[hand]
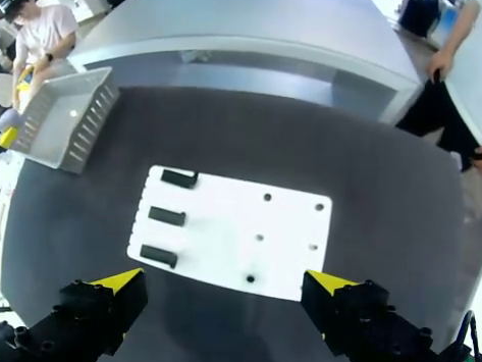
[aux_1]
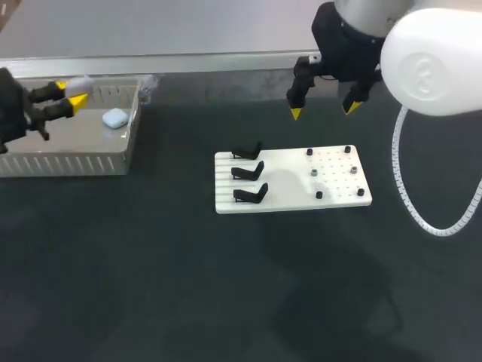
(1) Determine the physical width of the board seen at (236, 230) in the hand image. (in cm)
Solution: 15.9
